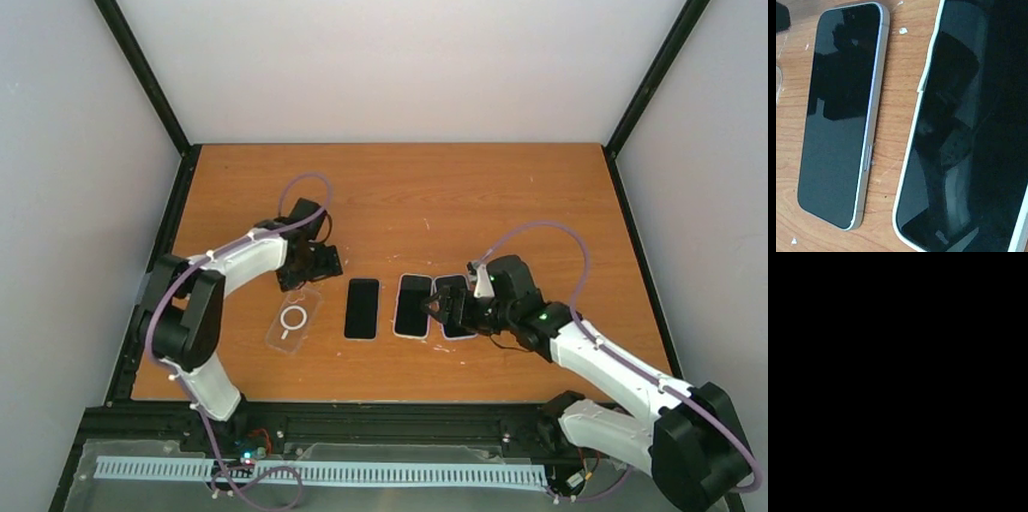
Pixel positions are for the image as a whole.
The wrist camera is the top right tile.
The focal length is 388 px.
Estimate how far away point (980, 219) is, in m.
0.180
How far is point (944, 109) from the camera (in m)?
0.196
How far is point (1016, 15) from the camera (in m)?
0.169
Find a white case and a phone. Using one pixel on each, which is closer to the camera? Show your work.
White case: at (997, 114), depth ≈ 17.5 cm
Phone: at (844, 114), depth ≈ 25.8 cm
Comparison: 17.5 < 25.8
Answer: white case
